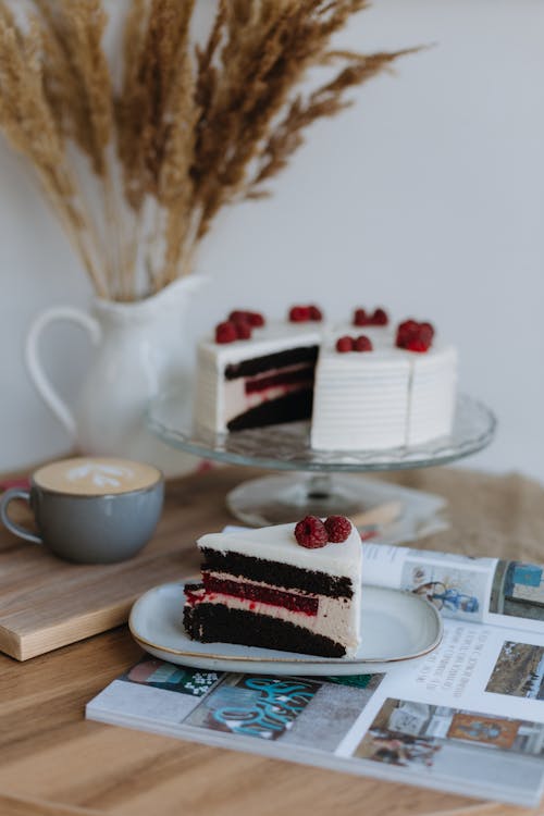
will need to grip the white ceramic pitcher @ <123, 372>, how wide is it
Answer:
~15 cm
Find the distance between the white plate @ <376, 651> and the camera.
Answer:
~107 cm
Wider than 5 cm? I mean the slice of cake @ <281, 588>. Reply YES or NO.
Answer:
YES
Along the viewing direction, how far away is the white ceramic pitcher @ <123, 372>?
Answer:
~141 cm
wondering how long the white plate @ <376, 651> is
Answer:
~21 cm
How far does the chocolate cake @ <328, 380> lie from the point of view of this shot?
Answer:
~130 cm
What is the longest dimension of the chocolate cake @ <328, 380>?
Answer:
~22 cm
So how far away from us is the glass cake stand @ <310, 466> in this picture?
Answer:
~125 cm
